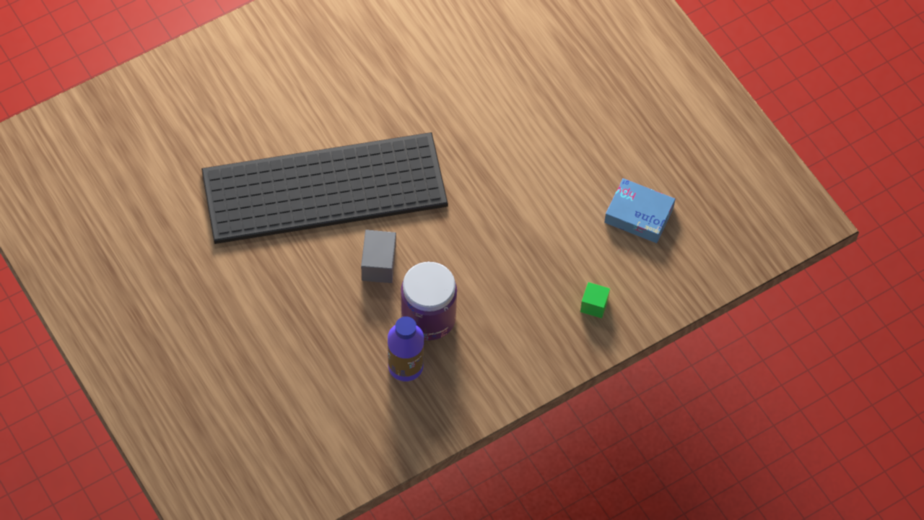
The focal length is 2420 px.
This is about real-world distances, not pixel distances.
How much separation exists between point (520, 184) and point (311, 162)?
0.321m

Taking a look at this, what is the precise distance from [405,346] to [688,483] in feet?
3.210

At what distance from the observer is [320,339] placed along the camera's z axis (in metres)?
3.558

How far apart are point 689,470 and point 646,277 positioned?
29.24 inches

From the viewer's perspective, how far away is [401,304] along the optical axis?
138.68 inches

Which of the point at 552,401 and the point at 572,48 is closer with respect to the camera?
the point at 552,401

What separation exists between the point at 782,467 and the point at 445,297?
3.405 ft

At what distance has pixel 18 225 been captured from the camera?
364.2 cm

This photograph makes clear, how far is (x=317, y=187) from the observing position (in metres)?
3.666

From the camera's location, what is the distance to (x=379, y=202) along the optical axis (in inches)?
144.05

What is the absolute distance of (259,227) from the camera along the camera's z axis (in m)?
3.632

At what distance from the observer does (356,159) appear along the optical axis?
12.111 ft

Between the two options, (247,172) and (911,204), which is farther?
(911,204)

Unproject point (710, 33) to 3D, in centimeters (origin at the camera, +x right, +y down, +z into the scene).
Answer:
(48.6, -44.2, 472.5)

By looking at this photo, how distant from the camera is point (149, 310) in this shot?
11.734 ft

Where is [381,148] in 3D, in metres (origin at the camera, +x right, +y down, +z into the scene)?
(-0.123, -0.171, 3.702)

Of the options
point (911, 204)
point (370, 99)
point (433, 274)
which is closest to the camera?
point (433, 274)
